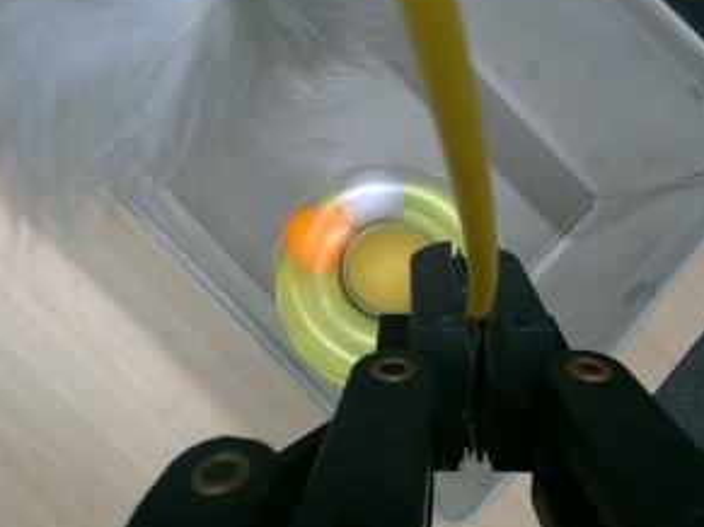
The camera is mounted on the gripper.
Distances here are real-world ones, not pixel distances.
Input: Report the point-to-point distance between the spot at (501, 419) and the spot at (620, 61). Use a full sentence.
Output: The estimated distance from the spot at (620, 61) to the spot at (501, 419) is 0.327 m.
Input: camera distance: the spot at (501, 419) less than the spot at (289, 392)? Yes or no?
Output: Yes.
Input: Can you tell me which is farther away, the spot at (197, 131) or the spot at (632, 68)? Use a full sentence.
Output: Between the spot at (197, 131) and the spot at (632, 68), the more distant from the lens is the spot at (197, 131).
Input: How far does the spot at (620, 61) lie from the point of view of this shot? Use a full sentence.
Output: The estimated depth of the spot at (620, 61) from the camera is 0.324 m.
Input: From this vantage point, how far off is the spot at (567, 269)? Use a full sentence.
Output: The image puts the spot at (567, 269) at a depth of 0.398 m.
Input: Report the depth value at the spot at (685, 42). Use a full sentence.
Output: Seen from the camera, the spot at (685, 42) lies at a depth of 0.274 m.
